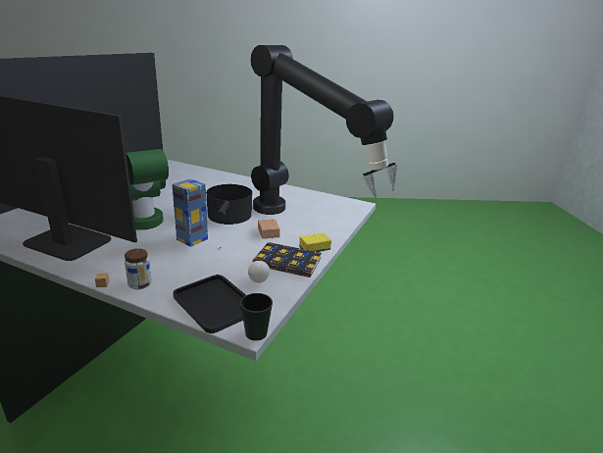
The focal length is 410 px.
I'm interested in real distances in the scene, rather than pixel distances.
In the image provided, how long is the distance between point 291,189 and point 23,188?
1.008m

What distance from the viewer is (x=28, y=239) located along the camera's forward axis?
1310 mm

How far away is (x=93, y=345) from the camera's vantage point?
6.689ft

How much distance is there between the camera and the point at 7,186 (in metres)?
1.339

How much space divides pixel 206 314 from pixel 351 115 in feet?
2.257

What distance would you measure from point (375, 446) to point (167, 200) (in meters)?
1.321

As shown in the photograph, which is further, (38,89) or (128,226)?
(38,89)

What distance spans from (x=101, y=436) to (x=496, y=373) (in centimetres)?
186.7

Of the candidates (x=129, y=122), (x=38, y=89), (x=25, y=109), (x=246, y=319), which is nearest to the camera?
(x=246, y=319)

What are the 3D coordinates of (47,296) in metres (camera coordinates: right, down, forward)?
(-1.067, 0.294, 1.738)

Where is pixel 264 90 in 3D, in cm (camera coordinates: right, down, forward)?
(-13.0, -47.2, 143.9)

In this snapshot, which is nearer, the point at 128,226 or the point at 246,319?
the point at 246,319

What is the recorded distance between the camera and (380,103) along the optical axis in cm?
121.9

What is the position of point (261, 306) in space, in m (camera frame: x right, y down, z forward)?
(-0.096, 0.190, 0.990)

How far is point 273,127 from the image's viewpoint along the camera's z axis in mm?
1488

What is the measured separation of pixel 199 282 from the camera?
1.147 m

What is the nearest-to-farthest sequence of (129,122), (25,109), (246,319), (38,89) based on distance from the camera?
(246,319) → (25,109) → (38,89) → (129,122)

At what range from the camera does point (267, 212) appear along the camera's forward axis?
1.599m

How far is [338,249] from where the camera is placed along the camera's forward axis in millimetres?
1389

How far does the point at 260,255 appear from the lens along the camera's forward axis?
4.221 ft

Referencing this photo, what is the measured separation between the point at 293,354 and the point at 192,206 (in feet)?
3.856

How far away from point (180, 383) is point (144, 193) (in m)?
1.015
